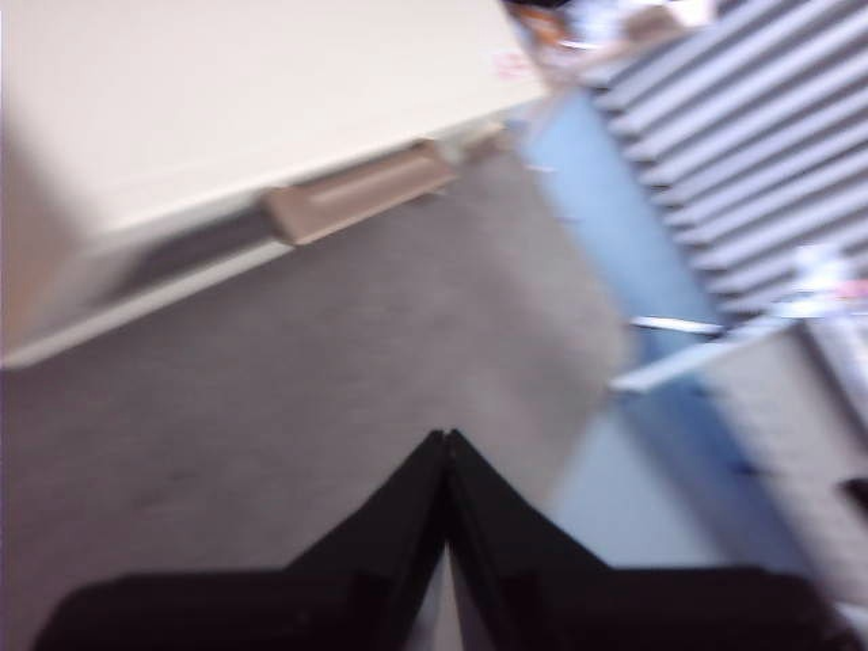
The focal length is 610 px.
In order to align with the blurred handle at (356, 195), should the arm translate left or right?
left
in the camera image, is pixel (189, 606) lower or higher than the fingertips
lower
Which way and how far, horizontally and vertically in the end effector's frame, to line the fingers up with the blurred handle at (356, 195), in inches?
left: 1.7, then up: 1.0
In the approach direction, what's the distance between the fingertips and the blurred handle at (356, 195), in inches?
7.7
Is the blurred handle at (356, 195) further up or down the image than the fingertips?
up
